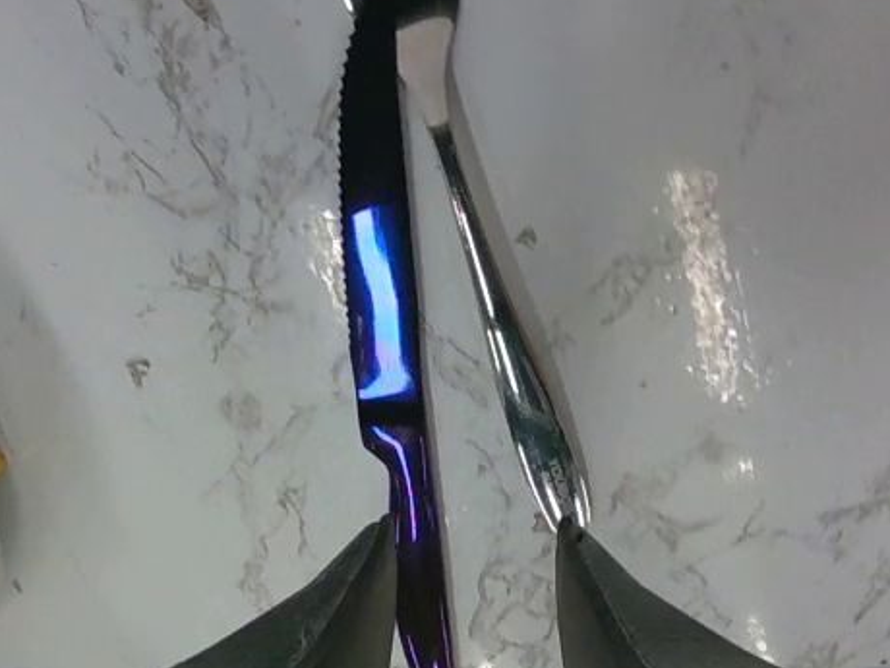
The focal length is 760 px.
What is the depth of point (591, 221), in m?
0.187
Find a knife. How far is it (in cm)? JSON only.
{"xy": [378, 254], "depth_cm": 19.3}
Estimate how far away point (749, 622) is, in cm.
23.3
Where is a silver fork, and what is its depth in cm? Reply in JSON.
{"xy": [550, 454], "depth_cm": 21.4}
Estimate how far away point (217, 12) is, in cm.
17.6
